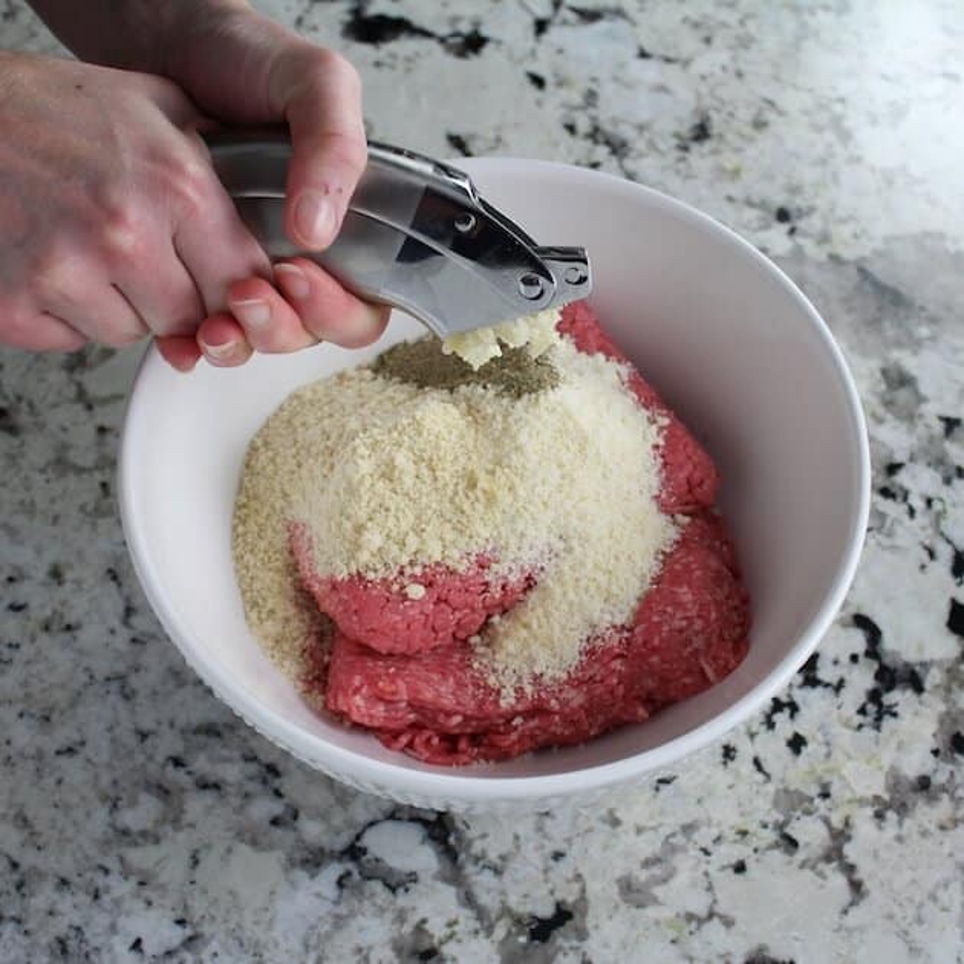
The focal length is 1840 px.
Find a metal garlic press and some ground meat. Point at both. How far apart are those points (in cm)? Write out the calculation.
Metal garlic press: pixel (410, 236), depth ≈ 53.6 cm
Ground meat: pixel (614, 675), depth ≈ 56.9 cm
Offset in the image plane ≈ 14.5 cm
Depth offset = 56.9 - 53.6 = 3.3 cm
Straight-line distance = √(offset in the image plane² + depth offset²) = √(14.5² + 3.3²) = 14.9 cm
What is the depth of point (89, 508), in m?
0.650
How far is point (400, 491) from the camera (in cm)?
57.2
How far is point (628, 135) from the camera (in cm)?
75.8
